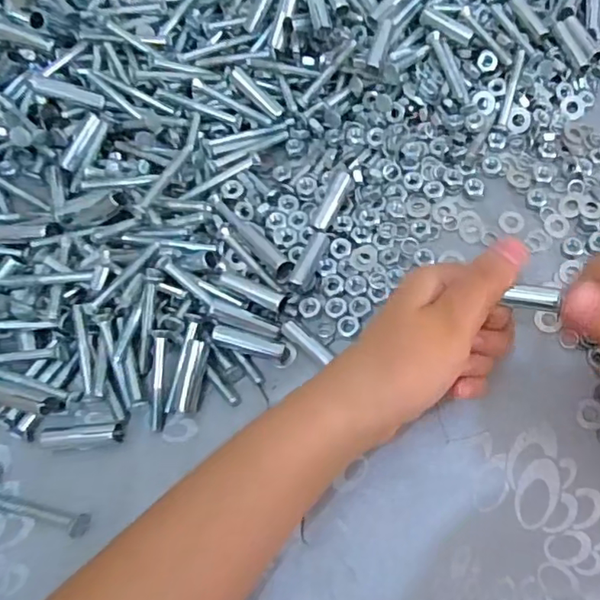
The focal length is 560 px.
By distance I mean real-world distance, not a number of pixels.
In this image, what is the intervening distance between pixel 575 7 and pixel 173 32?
285 millimetres

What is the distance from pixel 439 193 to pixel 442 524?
0.666ft

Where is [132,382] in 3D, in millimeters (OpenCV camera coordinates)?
(-87, 46, 340)

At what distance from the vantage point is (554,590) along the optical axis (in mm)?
252

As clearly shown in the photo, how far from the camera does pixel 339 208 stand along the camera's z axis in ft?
1.199

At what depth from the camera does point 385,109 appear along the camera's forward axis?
37.7 cm

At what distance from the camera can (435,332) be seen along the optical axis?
0.236m

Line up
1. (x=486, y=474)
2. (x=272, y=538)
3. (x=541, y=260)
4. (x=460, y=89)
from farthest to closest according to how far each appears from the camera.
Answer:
(x=460, y=89) > (x=541, y=260) > (x=486, y=474) > (x=272, y=538)

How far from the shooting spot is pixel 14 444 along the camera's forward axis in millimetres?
342

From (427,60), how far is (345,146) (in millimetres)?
85

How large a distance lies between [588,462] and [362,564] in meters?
0.129

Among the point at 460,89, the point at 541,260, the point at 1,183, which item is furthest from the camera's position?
the point at 1,183

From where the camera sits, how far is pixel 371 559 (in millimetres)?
278

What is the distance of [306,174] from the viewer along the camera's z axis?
0.379 m

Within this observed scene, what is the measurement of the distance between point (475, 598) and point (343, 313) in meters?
0.168

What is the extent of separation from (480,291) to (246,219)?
0.587 feet

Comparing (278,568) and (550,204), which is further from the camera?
(550,204)

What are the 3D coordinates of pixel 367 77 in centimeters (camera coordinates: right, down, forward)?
(5.0, -15.1, 38.7)

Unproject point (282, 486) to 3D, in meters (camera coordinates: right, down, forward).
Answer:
(-0.005, 0.077, 0.237)

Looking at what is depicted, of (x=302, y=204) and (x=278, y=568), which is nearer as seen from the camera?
(x=278, y=568)

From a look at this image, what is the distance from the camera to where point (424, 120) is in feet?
1.243

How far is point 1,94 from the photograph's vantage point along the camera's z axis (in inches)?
17.06
